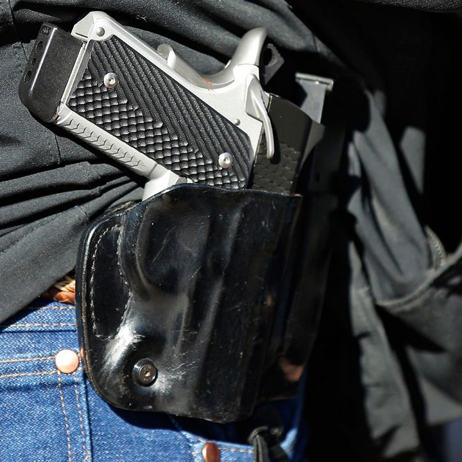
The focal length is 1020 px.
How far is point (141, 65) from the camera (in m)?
0.487
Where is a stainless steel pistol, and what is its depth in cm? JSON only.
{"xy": [152, 102], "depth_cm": 49.4}
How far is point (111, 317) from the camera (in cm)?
49.9
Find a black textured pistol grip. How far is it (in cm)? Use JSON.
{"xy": [159, 117], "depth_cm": 49.6}
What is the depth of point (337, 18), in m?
0.542
